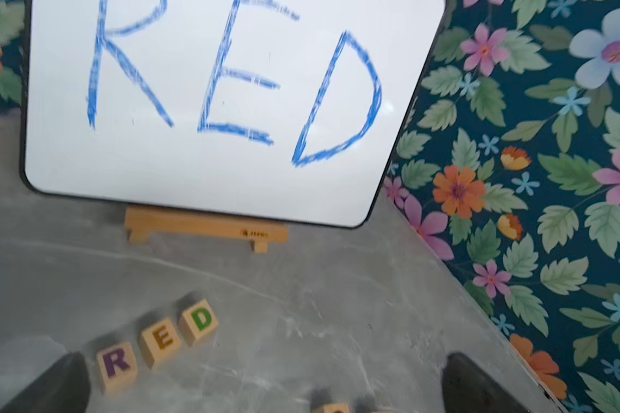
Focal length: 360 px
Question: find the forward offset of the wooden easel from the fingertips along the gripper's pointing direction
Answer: About 28.2 centimetres

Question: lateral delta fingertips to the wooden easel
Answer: Left: 7.6 centimetres

